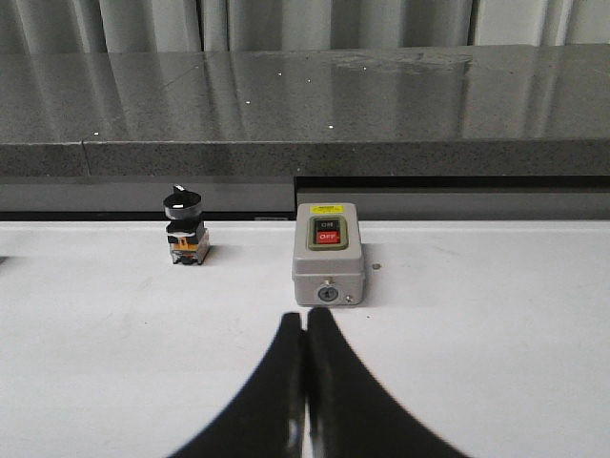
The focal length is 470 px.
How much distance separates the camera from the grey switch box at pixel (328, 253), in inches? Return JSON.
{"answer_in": 15.0}
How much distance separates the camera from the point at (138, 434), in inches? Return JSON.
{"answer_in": 11.6}
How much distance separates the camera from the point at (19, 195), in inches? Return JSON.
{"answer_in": 21.5}
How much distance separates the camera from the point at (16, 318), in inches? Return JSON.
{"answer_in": 15.5}
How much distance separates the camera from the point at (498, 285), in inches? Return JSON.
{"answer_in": 16.4}
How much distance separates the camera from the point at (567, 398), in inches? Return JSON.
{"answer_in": 12.1}
